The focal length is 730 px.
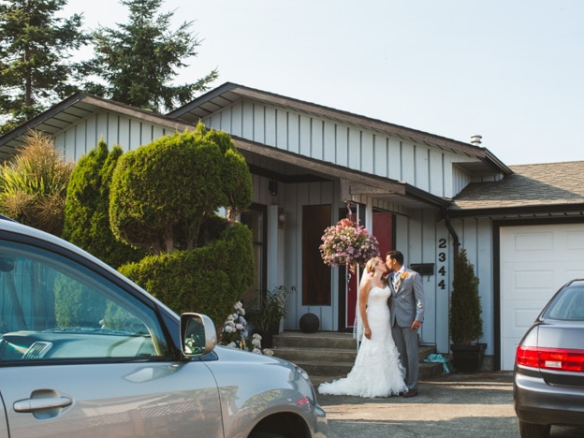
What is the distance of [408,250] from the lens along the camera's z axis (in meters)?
13.6

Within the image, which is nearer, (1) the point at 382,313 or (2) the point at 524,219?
(1) the point at 382,313

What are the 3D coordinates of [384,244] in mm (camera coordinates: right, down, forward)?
(1731, 483, 13682)

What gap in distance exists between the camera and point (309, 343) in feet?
42.4

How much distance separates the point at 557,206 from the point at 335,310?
15.0 ft

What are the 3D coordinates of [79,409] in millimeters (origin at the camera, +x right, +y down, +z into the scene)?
(-760, 680, 2619)

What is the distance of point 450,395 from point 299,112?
22.0 ft

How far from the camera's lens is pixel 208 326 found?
332 cm

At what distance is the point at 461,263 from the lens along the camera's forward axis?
1265cm

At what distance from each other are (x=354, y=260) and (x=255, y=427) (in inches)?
307

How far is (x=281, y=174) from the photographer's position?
14564 mm

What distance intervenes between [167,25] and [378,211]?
2121 cm

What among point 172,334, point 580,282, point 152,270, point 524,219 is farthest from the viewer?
point 524,219

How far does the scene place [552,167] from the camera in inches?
595

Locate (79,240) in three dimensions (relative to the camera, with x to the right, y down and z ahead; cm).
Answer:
(-298, 29, 1026)

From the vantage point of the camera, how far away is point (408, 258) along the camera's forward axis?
1357 cm

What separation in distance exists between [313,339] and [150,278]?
461 cm

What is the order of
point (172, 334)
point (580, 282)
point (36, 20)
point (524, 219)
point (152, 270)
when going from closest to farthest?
point (172, 334)
point (580, 282)
point (152, 270)
point (524, 219)
point (36, 20)

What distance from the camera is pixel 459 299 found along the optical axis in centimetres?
1252

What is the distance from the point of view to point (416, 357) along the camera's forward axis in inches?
402

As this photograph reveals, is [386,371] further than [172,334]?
Yes

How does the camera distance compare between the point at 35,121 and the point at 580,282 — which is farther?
the point at 35,121

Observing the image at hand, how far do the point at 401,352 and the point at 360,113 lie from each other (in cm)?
512
